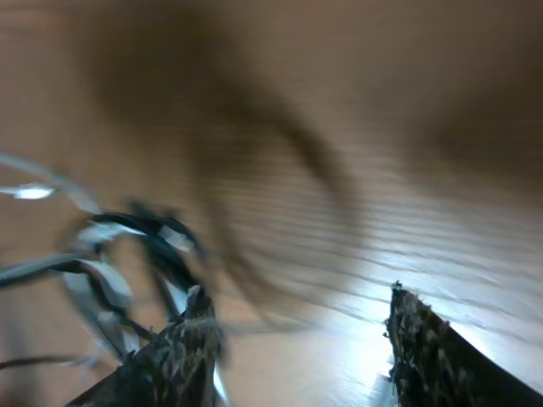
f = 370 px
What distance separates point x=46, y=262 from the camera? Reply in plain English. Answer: It's roughly 33.0 cm from the lens.
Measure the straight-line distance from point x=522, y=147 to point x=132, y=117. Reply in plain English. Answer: They're about 22.2 cm apart.
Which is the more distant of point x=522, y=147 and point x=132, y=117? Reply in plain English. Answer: My answer is point x=132, y=117.
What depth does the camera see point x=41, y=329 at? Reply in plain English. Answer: Its depth is about 34.8 cm.
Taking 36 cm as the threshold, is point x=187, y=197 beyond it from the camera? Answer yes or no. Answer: No
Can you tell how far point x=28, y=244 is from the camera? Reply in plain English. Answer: Maybe 34.7 cm.
